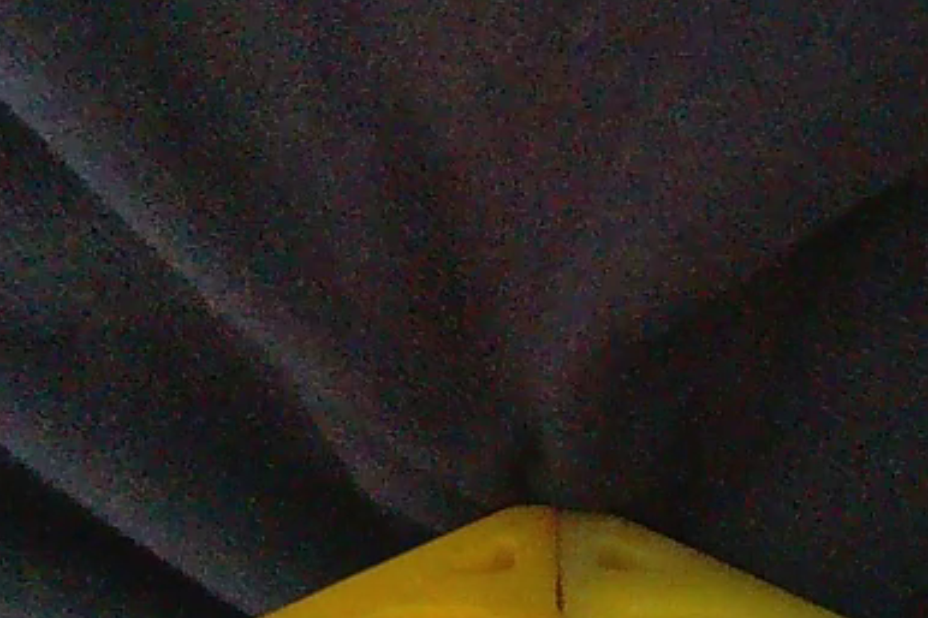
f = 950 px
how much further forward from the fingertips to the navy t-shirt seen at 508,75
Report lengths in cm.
0.8 cm.
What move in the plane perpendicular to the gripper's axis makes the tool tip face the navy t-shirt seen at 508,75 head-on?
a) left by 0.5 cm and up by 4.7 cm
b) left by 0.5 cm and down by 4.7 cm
a
